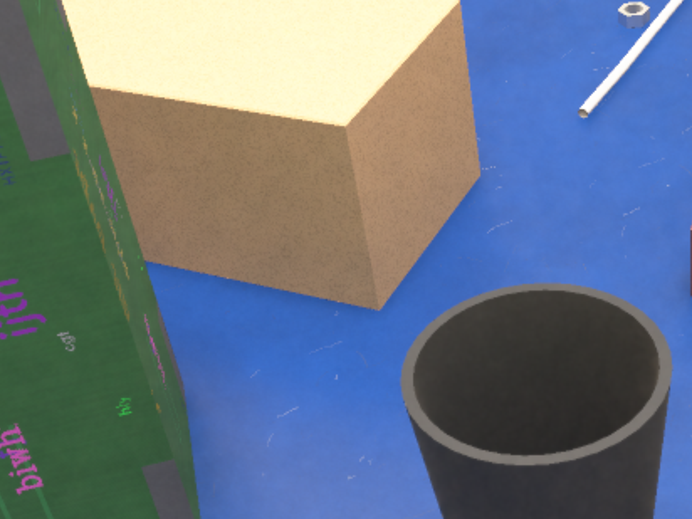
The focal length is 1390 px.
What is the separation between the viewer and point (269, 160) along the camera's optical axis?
0.487 meters

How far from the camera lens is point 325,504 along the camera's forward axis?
43.4 cm

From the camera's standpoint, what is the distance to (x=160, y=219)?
1.753ft

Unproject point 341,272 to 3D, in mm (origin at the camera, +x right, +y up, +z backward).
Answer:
(-1, -5, -504)

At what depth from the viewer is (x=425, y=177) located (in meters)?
0.521

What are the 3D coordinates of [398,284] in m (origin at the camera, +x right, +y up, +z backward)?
(0.020, -0.009, -0.517)

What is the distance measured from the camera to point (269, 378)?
0.487 meters

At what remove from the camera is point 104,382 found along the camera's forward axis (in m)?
0.384

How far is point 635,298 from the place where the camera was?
0.490 m

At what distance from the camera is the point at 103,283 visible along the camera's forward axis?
0.365 metres

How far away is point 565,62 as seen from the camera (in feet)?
2.067

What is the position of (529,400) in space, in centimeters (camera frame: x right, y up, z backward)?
(5.0, -3.8, -37.1)
